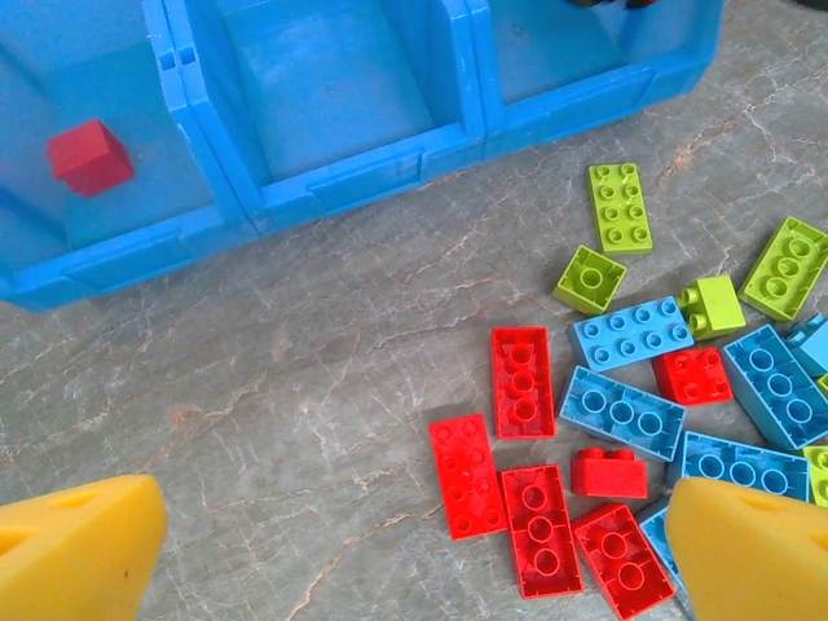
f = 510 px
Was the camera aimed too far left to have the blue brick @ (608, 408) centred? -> yes
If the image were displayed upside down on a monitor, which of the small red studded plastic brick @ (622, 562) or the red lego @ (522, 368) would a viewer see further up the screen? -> the small red studded plastic brick
